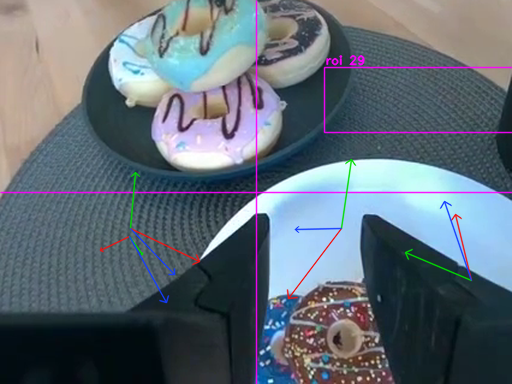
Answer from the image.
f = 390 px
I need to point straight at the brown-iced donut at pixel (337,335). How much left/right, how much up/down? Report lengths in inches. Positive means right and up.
(0.4, -2.5)
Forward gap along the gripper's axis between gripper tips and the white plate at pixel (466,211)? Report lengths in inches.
3.9
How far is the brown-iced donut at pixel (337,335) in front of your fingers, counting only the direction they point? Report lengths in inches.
1.1
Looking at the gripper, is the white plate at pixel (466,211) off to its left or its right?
right
